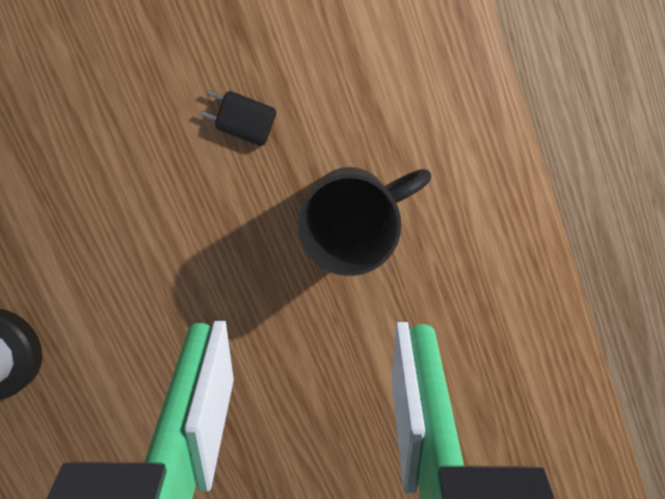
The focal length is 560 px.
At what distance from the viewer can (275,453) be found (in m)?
0.57

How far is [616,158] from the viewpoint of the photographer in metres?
1.20

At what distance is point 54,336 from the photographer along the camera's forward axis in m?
0.56

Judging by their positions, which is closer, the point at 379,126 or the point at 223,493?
the point at 379,126

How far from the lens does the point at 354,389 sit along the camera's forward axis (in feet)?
1.83

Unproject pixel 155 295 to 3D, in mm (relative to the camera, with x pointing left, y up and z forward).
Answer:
(173, -45, 546)

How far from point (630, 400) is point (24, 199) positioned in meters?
1.31

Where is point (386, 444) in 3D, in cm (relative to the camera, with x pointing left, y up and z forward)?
(-5.4, -19.7, 57.0)

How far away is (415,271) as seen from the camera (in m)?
0.54

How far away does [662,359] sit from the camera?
4.217ft

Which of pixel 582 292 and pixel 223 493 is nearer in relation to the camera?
pixel 582 292

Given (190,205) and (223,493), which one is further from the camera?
(223,493)

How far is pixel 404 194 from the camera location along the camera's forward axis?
425mm

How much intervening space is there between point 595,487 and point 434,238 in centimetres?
30.6

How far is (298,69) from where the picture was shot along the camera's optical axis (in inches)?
19.80

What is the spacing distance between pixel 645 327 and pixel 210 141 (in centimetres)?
114.6

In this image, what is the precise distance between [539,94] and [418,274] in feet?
2.68
